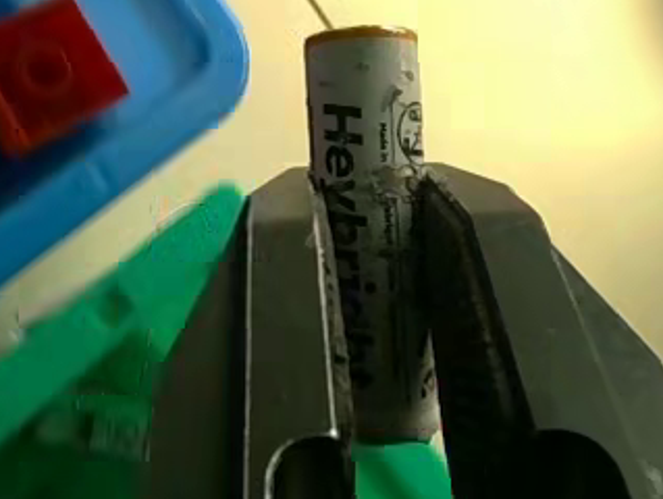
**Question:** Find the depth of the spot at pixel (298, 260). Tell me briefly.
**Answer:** I'd estimate 0.08 meters.

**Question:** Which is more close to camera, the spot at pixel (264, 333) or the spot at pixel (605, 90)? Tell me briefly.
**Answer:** The spot at pixel (264, 333).

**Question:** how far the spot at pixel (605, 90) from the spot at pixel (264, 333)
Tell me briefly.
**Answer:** I'd say 0.29 meters.

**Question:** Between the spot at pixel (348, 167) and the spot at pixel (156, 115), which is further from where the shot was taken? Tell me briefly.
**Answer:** The spot at pixel (156, 115) is further.

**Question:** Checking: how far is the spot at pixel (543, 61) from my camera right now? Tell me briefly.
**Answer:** Around 0.31 meters.

